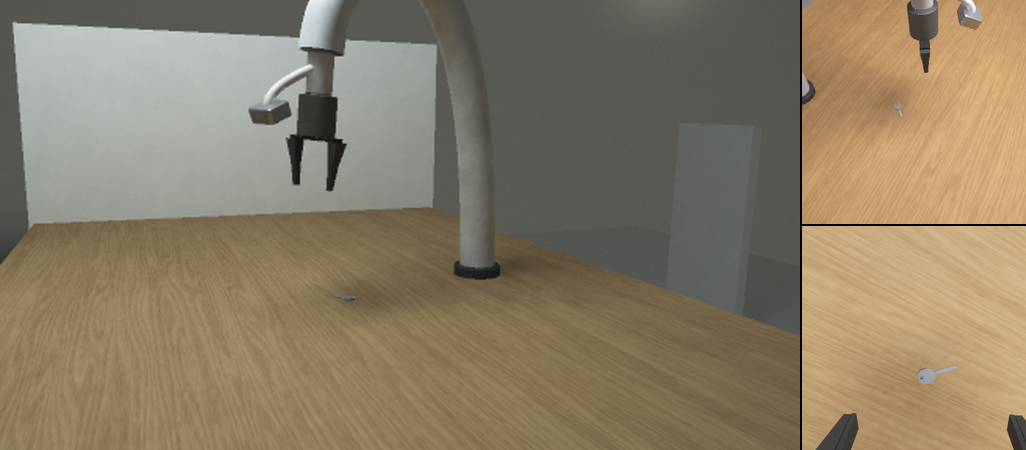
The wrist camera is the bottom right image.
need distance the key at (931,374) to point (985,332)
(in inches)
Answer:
My estimate is 3.3 inches.
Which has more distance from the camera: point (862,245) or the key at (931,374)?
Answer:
Looks like the key at (931,374).
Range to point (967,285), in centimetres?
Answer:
Estimated at 28.9 centimetres.
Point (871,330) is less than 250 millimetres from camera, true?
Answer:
nope
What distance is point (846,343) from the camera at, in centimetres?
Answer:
About 31.8 centimetres.
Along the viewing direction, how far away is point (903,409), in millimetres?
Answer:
Around 346 millimetres.
